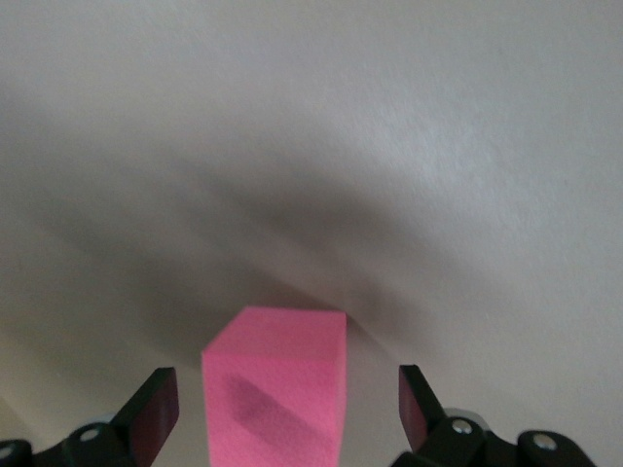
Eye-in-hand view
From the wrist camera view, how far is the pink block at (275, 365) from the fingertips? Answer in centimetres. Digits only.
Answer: 0.7
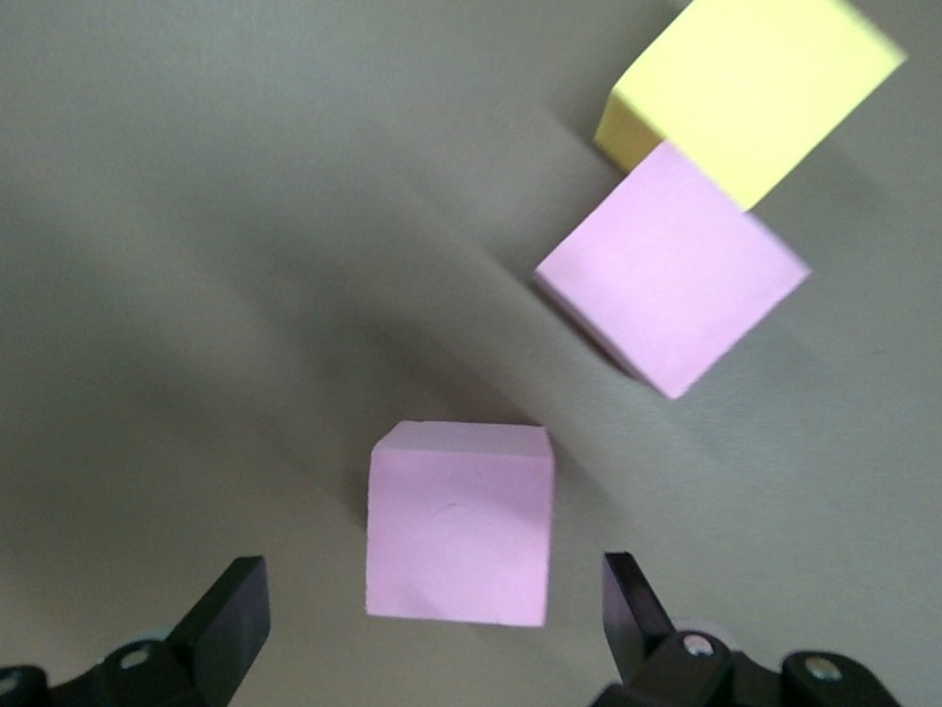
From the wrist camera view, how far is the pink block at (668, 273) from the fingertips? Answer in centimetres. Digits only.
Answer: 11.5
